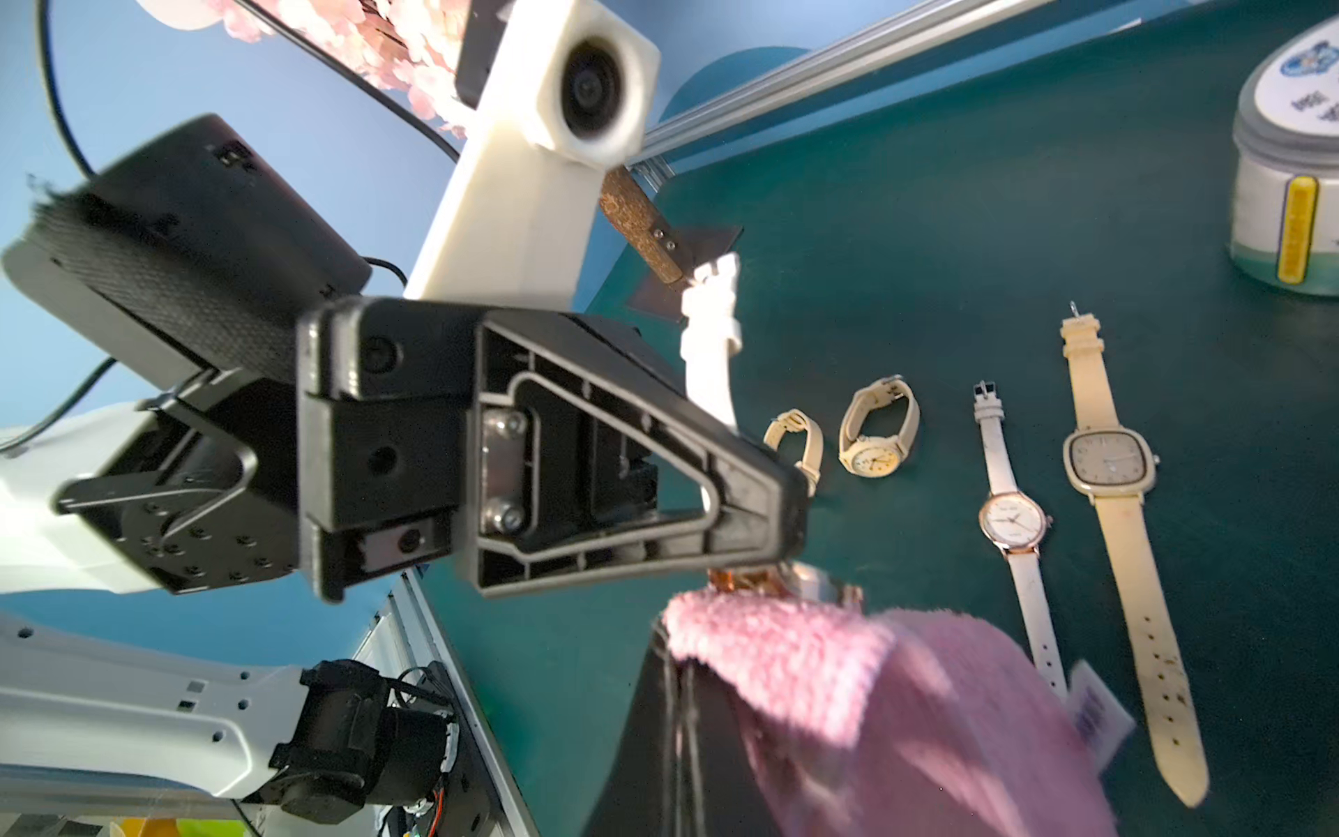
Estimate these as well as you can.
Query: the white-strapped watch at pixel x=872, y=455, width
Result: ~0.049 metres.
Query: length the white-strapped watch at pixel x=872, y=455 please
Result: ~0.074 metres.
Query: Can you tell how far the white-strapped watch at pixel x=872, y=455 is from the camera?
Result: ~0.315 metres.
